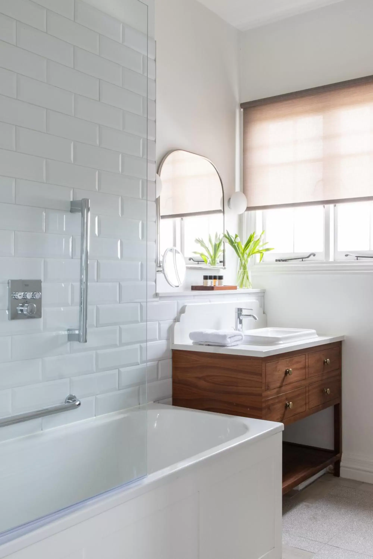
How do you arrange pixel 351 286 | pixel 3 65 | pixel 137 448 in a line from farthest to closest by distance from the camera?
pixel 351 286, pixel 137 448, pixel 3 65

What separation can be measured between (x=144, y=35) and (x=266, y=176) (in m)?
1.96

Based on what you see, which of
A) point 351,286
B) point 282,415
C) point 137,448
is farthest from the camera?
point 351,286

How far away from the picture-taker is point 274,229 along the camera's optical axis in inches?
148

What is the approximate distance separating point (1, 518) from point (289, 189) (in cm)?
278

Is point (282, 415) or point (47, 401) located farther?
point (282, 415)

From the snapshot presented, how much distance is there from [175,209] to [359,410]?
1643 millimetres

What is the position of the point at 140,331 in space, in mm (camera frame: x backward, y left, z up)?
(-1869, 157, -178)

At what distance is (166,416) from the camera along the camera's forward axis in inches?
101

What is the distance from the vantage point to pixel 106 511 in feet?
4.94

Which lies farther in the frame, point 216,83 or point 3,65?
point 216,83

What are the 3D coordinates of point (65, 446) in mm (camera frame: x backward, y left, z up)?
(-1791, 398, -549)

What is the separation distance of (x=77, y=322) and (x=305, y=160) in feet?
7.68

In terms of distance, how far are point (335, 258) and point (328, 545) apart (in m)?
1.73

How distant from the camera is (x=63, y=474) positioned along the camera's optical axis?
5.70ft

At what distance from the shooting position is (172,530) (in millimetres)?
1722

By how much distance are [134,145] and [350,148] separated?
197cm

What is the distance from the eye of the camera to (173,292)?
2932mm

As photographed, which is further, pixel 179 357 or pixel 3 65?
pixel 179 357

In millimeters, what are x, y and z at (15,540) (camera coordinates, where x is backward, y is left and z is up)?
(-1286, 403, -617)

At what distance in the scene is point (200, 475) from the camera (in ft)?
6.06

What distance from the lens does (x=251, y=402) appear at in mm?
2613

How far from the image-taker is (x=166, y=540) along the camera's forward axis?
66.8 inches
